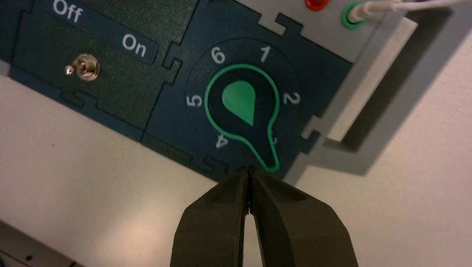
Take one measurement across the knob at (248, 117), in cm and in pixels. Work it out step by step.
Physical size ≈ 3.9 cm
Edges: (207, 117), (276, 118)
Size in pixels = sqrt((276 - 207)^2 + (118 - 117)^2) = 69 px
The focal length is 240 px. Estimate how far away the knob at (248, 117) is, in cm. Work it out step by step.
Depth = focal length * physical size / size in pixels = 240 * 3.9 / 69 = 13.6 cm
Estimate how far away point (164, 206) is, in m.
0.276
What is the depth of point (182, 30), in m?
0.144
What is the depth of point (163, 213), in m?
0.278
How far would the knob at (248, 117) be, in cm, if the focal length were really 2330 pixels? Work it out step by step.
Depth = focal length * physical size / size in pixels = 2330 * 3.9 / 69 = 131.7 cm
